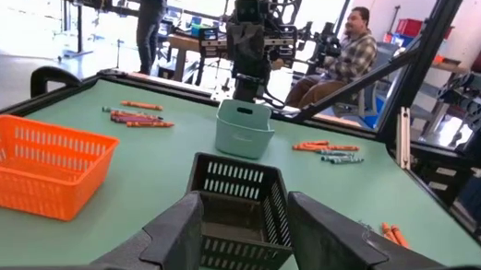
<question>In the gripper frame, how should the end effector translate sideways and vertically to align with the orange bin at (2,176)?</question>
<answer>Left 216 millimetres, down 61 millimetres.</answer>
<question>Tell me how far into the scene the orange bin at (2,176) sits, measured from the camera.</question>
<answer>Around 284 millimetres.</answer>
